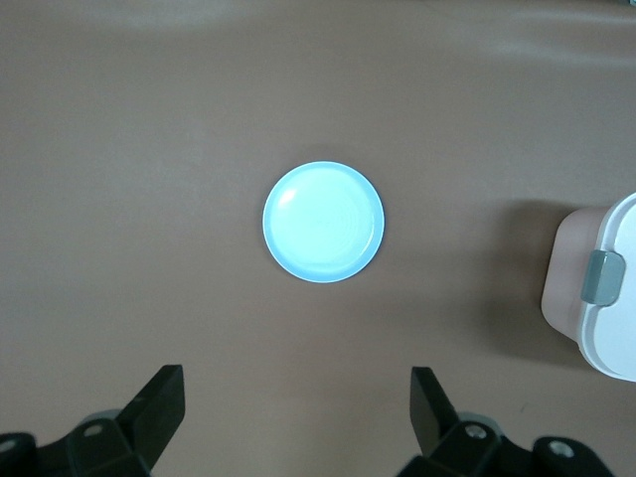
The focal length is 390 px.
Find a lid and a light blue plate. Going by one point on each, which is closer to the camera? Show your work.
Lid: pixel (608, 293), depth ≈ 45.5 cm
Light blue plate: pixel (323, 214), depth ≈ 60.2 cm
Compare the depths: 45.5 < 60.2
Closer to the camera: lid
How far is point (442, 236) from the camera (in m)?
0.610
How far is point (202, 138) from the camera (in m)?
0.599
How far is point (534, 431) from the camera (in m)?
0.635
